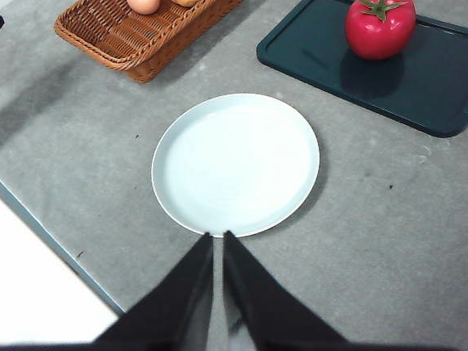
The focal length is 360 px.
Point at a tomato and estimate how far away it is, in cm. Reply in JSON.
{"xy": [381, 21], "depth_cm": 39.6}
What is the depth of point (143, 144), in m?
0.461
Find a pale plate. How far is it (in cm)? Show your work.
Location: (234, 164)
Endpoints: (151, 165), (319, 165)
Span in the image = 319 − 151 = 168 px
Physical span ≈ 18.5 cm
Distance from the camera = focal length × physical span ÷ span in the image = 360 × 18.5 ÷ 168 = 39.6 cm
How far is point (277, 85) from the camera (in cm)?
46.6
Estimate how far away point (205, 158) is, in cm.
42.3
